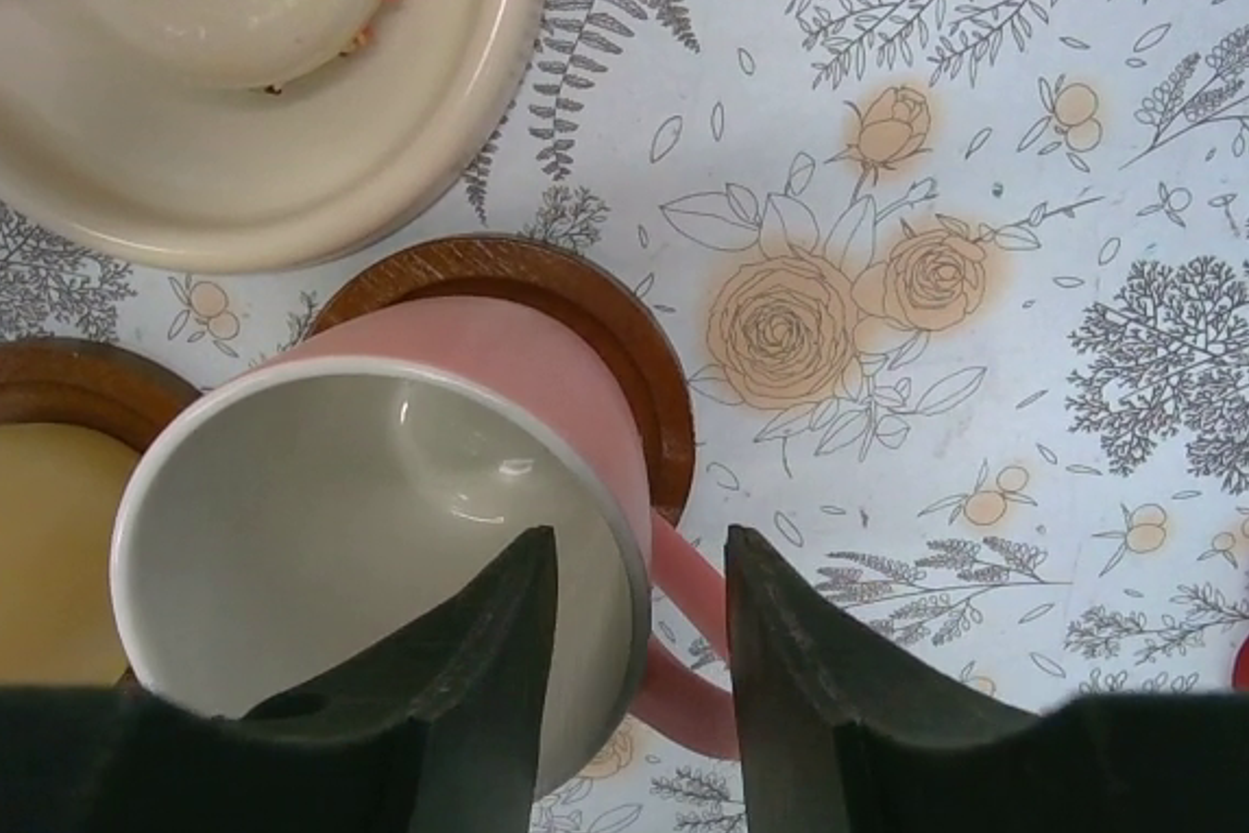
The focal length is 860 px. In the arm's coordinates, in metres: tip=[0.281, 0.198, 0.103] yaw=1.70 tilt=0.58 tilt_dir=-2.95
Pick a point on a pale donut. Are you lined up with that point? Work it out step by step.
Pale donut: pixel (258, 9)
Going straight down, the gripper lands at: (640, 549)
Offset right in the picture ≈ -0.081 m
Offset up in the picture ≈ 0.096 m
Picture right, in the arm's axes = (cos(yaw), sin(yaw)) = (cos(1.70), sin(1.70)) = (-0.129, 0.992)
Picture up, in the arm's axes = (-sin(yaw), cos(yaw)) = (-0.992, -0.129)
Move = offset right · picture right + offset up · picture up = -0.081 · (-0.129, 0.992) + 0.096 · (-0.992, -0.129) = (-0.085, -0.093) m
Goal = tip + move = (0.281, 0.198) + (-0.085, -0.093) = (0.196, 0.105) m
Length of the move = √((-0.085)² + (-0.093)²) = 0.126 m
Lined up (within 0.02 m)? 0.126 ≥ 0.02, so no
